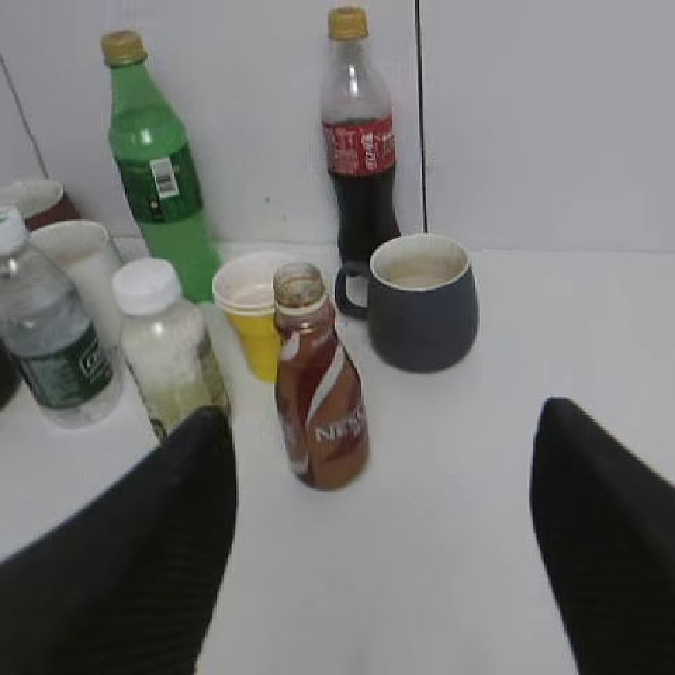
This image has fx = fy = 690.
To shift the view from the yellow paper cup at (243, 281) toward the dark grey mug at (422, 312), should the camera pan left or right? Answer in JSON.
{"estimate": "right"}
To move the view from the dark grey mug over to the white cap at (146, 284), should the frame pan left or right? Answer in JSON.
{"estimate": "left"}
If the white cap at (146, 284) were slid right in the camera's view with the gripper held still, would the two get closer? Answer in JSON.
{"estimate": "yes"}
